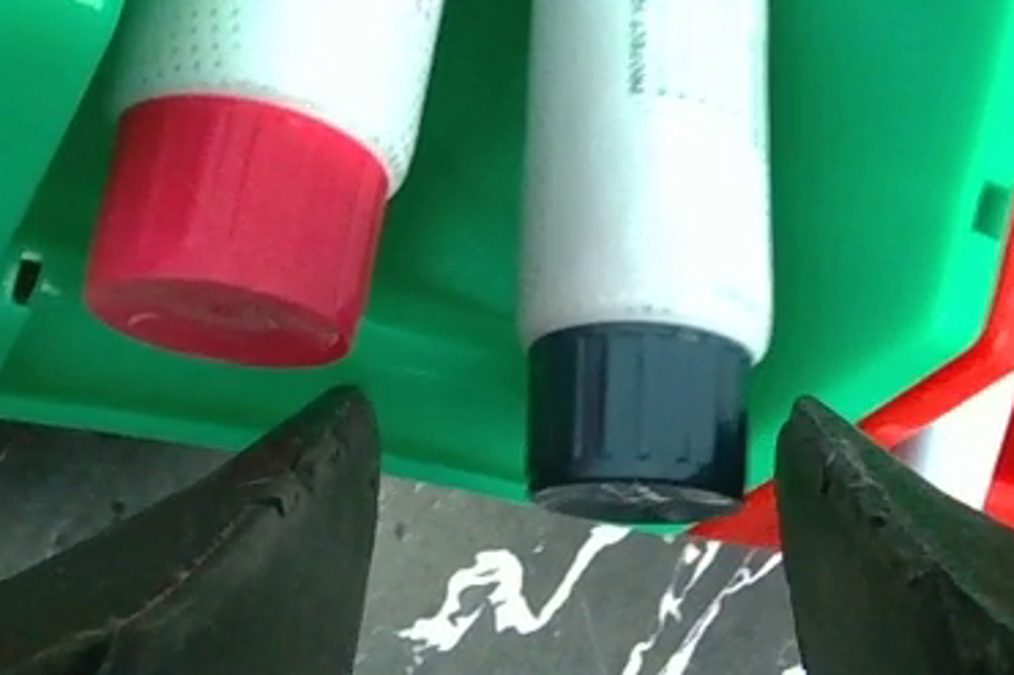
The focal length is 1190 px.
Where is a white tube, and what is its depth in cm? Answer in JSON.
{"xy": [649, 214], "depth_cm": 14.0}
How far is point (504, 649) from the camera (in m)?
0.210
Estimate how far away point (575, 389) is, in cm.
13.6
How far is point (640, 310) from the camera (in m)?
0.136
